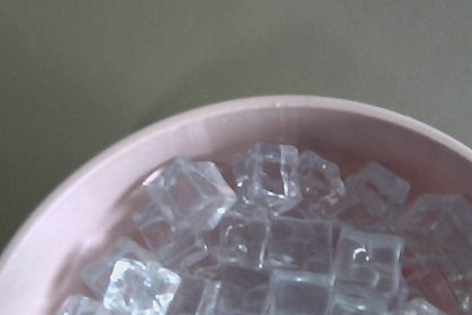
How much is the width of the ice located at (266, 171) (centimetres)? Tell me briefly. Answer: I'd estimate 2.5cm.
